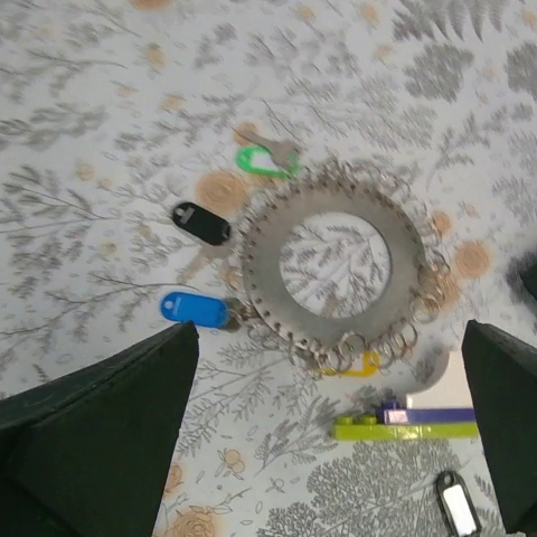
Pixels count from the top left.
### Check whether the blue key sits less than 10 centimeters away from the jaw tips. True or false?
False.

